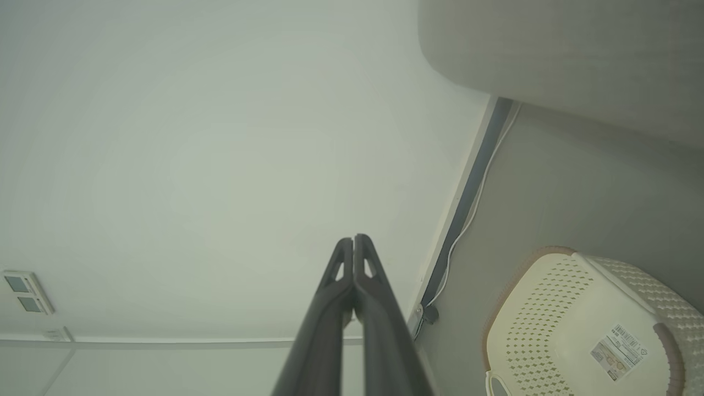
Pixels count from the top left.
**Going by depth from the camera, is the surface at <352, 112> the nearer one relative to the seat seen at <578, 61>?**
No.

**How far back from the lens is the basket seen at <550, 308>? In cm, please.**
About 49.8 cm.

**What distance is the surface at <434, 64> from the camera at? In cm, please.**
About 46.1 cm.

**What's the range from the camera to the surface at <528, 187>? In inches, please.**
About 25.2 in.

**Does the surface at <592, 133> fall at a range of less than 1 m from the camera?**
Yes.

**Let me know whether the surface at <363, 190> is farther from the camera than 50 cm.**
Yes.

